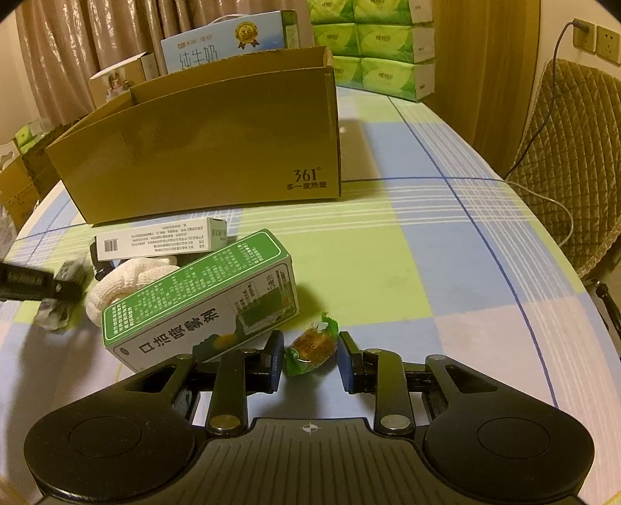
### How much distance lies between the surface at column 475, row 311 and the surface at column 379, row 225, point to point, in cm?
Roughly 11 cm.

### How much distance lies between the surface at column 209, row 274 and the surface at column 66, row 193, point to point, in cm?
Roughly 50 cm.

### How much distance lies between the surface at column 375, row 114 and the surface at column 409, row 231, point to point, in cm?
Roughly 30 cm.

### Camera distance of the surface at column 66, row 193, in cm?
Roughly 40 cm.

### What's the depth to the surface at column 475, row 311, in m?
Roughly 0.18 m.

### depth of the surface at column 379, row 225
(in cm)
Roughly 25 cm.

